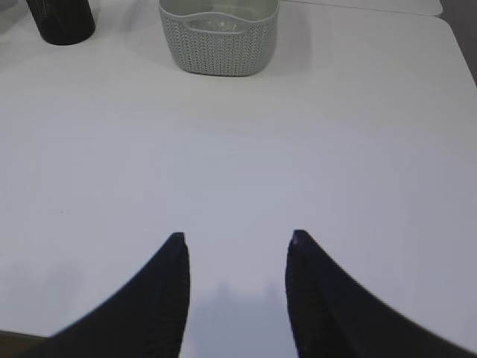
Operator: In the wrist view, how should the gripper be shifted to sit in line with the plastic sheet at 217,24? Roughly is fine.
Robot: Jog 2 centimetres to the left and 4 centimetres up.
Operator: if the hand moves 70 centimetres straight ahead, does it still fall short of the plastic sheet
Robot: no
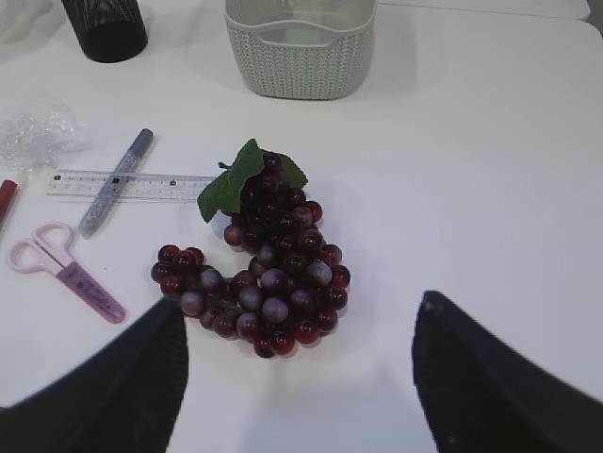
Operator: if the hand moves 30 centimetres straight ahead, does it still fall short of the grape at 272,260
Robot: no
